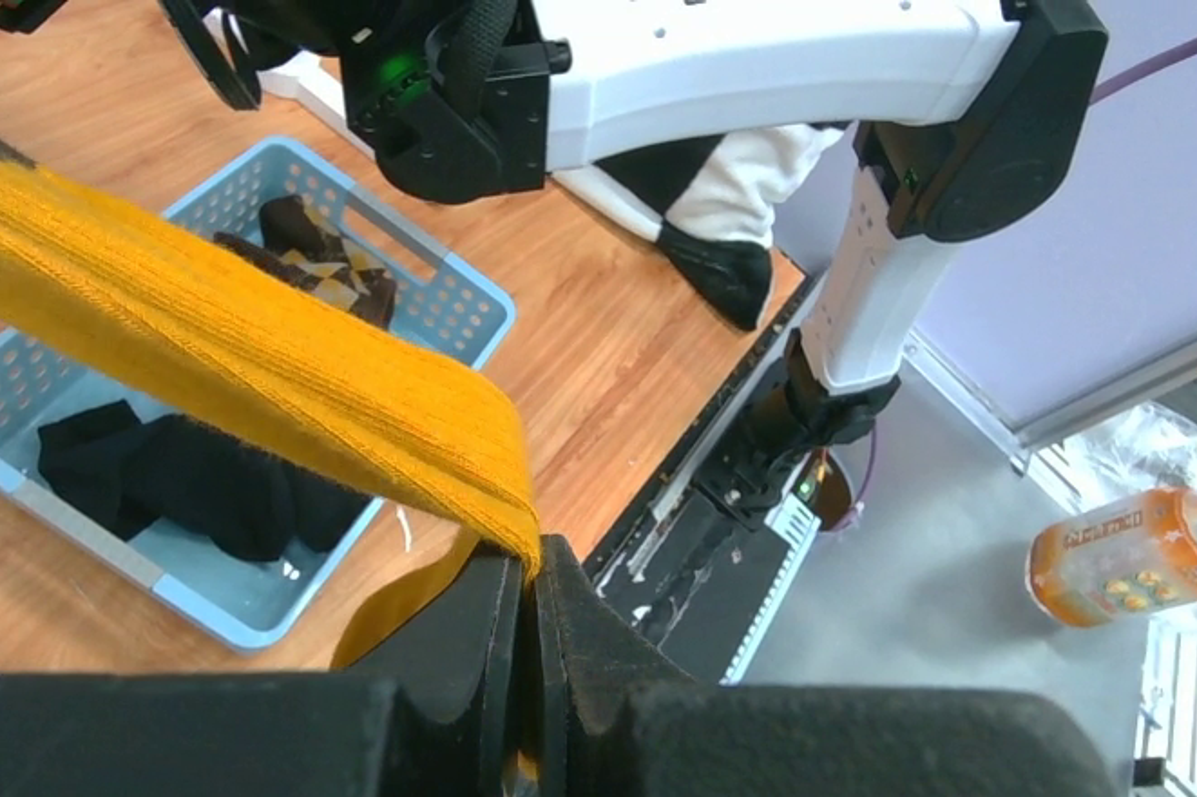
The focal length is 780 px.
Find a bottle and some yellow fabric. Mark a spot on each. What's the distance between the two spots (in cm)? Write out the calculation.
Bottle: at (1147, 553), depth ≈ 67.5 cm
Yellow fabric: at (55, 254), depth ≈ 11.0 cm
Difference across the image ≈ 62.4 cm
Depth difference = 67.5 - 11.0 = 56.5 cm
Total distance = sqrt(difference across the image^2 + depth difference^2) = sqrt(62.4^2 + 56.5^2) = 84.2 cm
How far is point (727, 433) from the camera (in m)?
0.692
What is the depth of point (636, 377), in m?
0.685
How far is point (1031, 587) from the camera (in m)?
0.770
